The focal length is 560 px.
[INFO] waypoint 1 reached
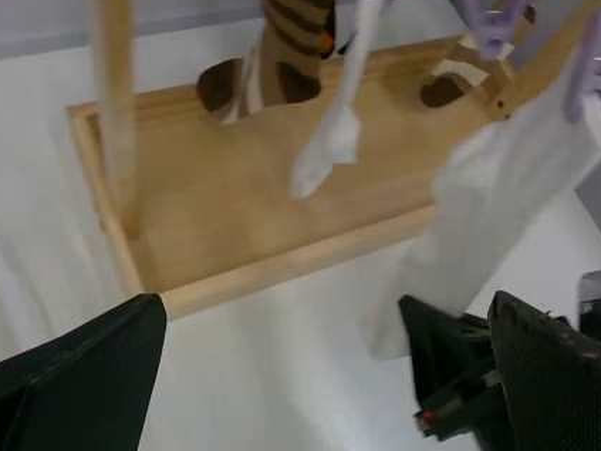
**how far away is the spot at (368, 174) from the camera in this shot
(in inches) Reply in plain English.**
The spot at (368, 174) appears at a camera distance of 26.9 inches.

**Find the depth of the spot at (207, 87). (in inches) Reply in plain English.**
The spot at (207, 87) is at a depth of 24.0 inches.

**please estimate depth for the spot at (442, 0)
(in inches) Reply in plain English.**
In this image, the depth of the spot at (442, 0) is roughly 34.4 inches.

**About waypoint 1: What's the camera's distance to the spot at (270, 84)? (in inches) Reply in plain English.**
The spot at (270, 84) lies at roughly 21.8 inches from the camera.

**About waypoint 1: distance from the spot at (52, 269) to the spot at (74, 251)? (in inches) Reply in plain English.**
The vector from the spot at (52, 269) to the spot at (74, 251) has a length of 1.1 inches.

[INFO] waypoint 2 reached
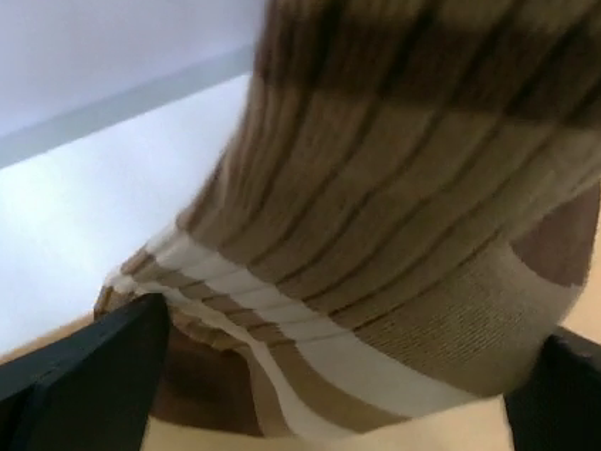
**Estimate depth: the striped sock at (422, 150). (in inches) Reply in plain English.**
The camera depth at the striped sock at (422, 150) is 2.8 inches.

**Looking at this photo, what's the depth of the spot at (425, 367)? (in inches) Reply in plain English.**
The z-distance from the camera to the spot at (425, 367) is 3.9 inches.

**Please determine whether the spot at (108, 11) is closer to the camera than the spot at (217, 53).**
yes

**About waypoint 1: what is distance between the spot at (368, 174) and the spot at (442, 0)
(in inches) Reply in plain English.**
The estimated distance from the spot at (442, 0) to the spot at (368, 174) is 14.8 inches.

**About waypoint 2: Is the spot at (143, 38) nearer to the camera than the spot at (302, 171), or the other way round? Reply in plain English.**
The spot at (302, 171) and the spot at (143, 38) differ in depth, and the closer of them is the spot at (302, 171).

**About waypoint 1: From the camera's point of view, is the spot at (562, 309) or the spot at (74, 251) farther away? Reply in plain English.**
Out of the spot at (74, 251) and the spot at (562, 309), the one further from the camera is the spot at (562, 309).

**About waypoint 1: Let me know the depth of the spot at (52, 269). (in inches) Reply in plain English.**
The distance between the lens and the spot at (52, 269) is 21.7 inches.

